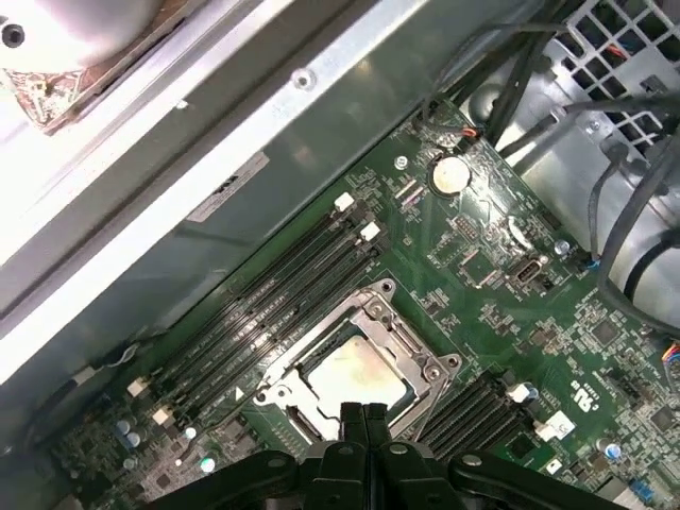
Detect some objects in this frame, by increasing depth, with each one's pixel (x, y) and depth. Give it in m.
- black cable: [668, 160], 0.164 m
- perforated metal grille: [616, 48], 0.202 m
- white plastic connector: [519, 393], 0.216 m
- white plastic connector: [345, 200], 0.218 m
- white plastic connector: [164, 413], 0.218 m
- white plastic connector: [139, 385], 0.219 m
- white plastic connector: [371, 230], 0.219 m
- white plastic connector: [559, 426], 0.233 m
- green motherboard: [548, 377], 0.234 m
- black cable: [670, 239], 0.238 m
- black cable: [617, 154], 0.244 m
- black cable: [543, 125], 0.247 m

